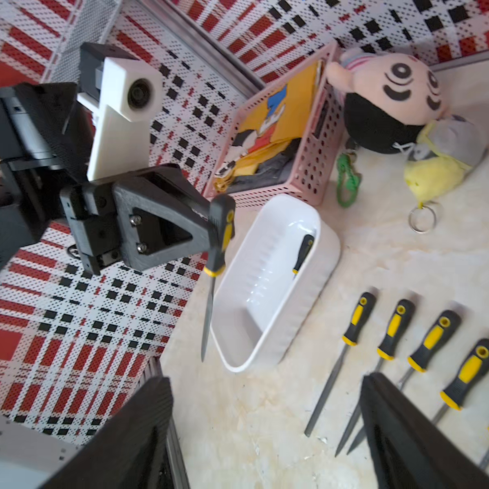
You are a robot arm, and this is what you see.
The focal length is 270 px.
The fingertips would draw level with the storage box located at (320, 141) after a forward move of 0.40 m.
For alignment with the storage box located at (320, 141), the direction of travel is right.
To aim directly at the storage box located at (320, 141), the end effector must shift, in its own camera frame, up.
